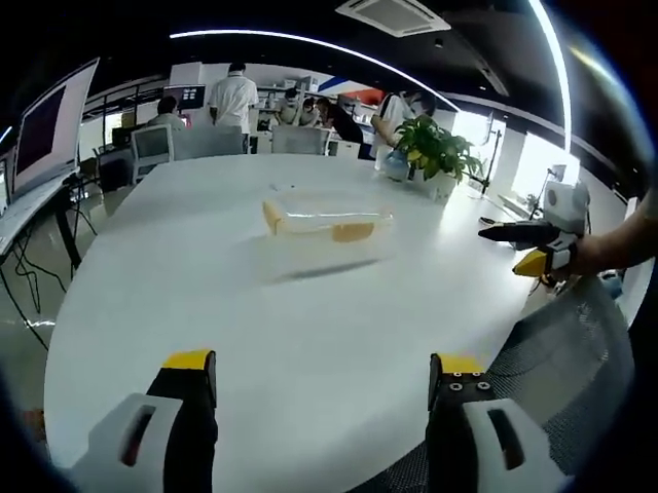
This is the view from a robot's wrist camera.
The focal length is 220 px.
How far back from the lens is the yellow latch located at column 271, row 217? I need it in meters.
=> 0.260m
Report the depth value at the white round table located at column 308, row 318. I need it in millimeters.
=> 227mm
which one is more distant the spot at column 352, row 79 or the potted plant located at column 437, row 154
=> the spot at column 352, row 79
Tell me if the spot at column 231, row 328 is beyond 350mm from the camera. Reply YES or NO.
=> NO
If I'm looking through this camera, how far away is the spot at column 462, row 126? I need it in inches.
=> 159.6in
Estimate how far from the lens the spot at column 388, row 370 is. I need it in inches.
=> 7.3in
